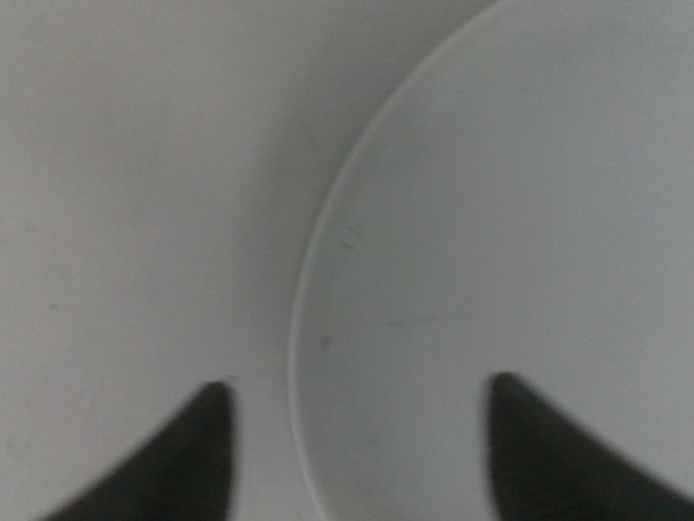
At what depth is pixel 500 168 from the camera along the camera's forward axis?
0.170 metres

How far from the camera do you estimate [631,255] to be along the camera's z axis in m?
0.183

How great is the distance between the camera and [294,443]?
173 mm

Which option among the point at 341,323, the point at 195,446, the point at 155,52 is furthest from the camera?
the point at 341,323

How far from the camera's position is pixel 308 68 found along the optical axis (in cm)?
15.4

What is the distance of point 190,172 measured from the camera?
6.05 inches

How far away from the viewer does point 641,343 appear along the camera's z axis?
0.190m

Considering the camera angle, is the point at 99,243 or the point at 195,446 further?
the point at 99,243

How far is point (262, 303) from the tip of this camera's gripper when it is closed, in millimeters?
54

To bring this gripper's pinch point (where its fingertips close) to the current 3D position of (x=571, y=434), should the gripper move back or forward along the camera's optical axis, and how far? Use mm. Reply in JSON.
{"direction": "back", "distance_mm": 26}

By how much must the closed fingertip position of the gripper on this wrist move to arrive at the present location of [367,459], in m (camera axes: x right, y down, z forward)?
(0.002, 0.025, 0.059)

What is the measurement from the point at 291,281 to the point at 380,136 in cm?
4.2

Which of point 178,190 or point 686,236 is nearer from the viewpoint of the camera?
point 178,190

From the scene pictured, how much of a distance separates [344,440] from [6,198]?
0.332ft

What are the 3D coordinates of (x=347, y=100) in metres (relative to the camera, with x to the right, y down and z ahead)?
(0.000, -0.039, 0.158)

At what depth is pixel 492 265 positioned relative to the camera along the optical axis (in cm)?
17.5

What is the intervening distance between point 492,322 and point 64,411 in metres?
0.111

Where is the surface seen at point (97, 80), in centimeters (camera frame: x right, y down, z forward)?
(-5.5, -4.0, 14.5)

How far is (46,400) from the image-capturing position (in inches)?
6.15

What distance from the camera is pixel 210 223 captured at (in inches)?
6.18

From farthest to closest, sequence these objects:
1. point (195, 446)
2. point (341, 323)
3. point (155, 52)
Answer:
point (341, 323)
point (155, 52)
point (195, 446)

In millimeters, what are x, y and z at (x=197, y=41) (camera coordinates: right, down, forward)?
(-34, -49, 148)

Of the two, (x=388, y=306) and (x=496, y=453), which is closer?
(x=496, y=453)

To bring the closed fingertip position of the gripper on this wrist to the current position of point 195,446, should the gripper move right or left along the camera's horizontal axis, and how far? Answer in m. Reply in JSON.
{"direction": "left", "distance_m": 0.025}

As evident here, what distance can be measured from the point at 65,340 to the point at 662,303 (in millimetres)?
161

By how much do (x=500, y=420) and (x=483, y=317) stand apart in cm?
7.3

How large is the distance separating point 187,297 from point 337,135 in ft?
0.176
